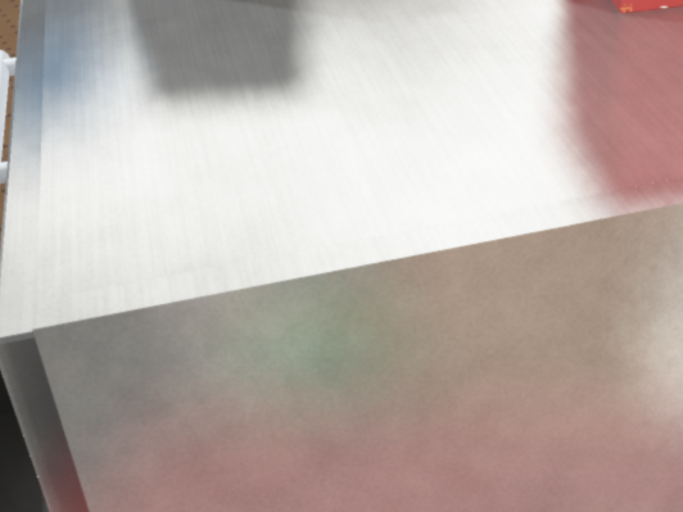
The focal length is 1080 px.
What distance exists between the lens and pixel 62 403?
0.221 meters

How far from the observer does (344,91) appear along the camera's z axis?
11.00 inches

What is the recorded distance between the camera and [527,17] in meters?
0.307

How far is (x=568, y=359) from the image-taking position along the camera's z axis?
24.5 cm

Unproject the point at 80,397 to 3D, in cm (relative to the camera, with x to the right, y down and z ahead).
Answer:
(-5.3, 2.9, 22.1)

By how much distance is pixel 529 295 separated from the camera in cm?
23.2

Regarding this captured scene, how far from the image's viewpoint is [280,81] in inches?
11.29

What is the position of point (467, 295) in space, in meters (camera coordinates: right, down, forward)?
(0.027, 0.008, 0.228)

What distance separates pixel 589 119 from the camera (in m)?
0.258

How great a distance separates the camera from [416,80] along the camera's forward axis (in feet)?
0.923

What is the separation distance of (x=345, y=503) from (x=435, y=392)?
3.7cm

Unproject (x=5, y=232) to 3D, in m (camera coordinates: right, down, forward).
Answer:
(-0.080, -0.006, 0.258)

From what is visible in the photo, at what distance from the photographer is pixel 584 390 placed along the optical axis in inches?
9.94
